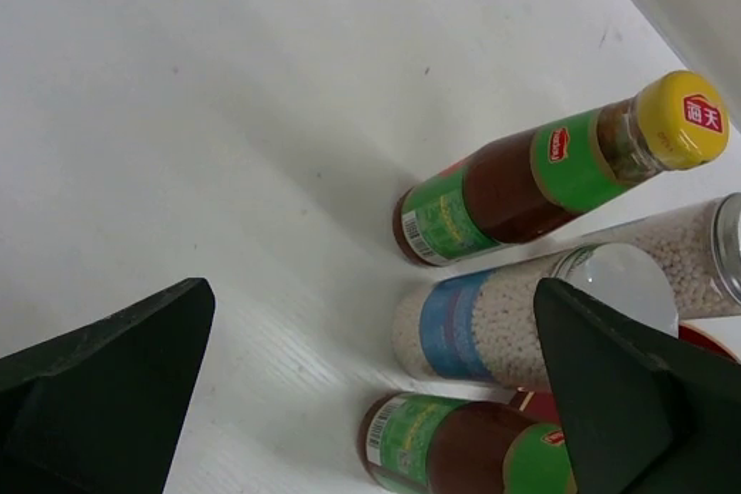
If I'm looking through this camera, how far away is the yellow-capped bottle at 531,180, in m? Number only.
0.232
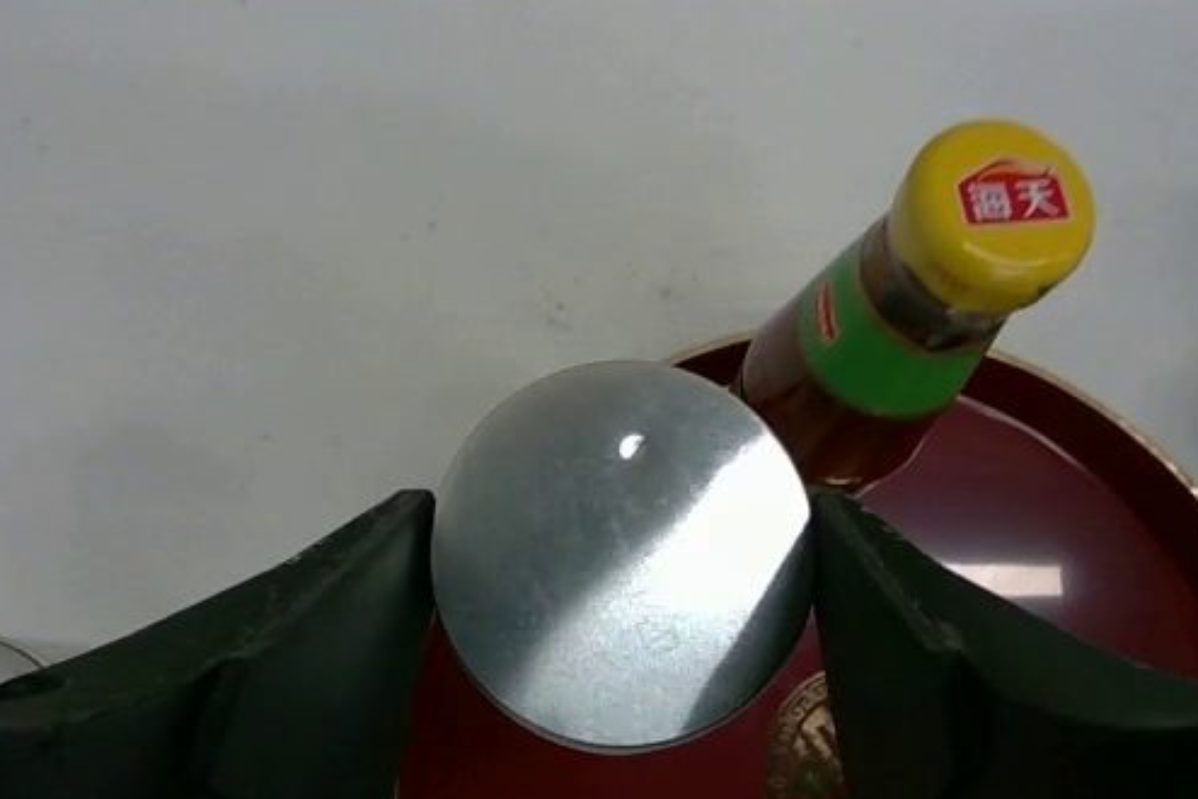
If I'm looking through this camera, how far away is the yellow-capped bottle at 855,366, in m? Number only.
0.201
